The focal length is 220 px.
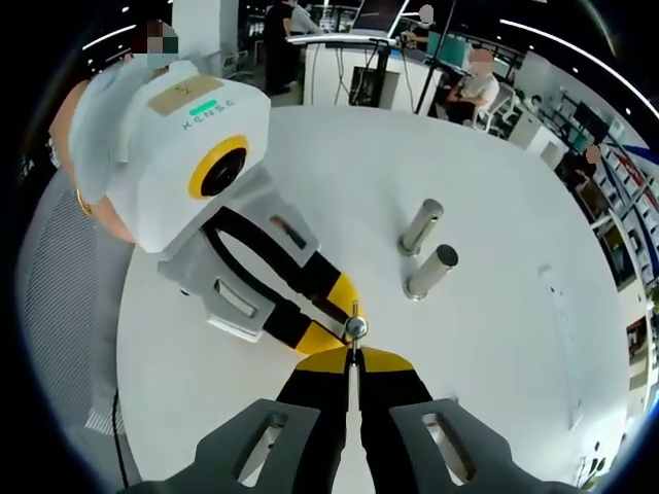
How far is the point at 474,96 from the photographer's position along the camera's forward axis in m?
1.363

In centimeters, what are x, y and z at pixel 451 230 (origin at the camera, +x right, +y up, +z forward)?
(13.6, 2.7, 24.8)

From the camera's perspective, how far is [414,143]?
1.154 ft

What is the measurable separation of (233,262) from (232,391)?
0.115 metres

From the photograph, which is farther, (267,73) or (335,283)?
(267,73)

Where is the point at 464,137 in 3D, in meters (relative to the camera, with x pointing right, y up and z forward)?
(0.304, 0.282, 0.425)

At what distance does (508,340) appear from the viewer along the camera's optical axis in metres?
0.176

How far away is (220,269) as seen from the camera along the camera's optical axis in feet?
0.320

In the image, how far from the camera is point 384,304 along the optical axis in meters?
0.189

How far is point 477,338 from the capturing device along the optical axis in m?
0.177

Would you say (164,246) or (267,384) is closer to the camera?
(164,246)

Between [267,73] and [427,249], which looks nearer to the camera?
[427,249]

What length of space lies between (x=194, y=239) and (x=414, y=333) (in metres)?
0.181

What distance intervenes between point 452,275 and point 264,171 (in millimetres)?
204

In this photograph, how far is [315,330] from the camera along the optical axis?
0.118 metres

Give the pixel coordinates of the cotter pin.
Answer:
(353,352)

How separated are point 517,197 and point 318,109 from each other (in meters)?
0.449

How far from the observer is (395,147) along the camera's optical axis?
0.332 meters
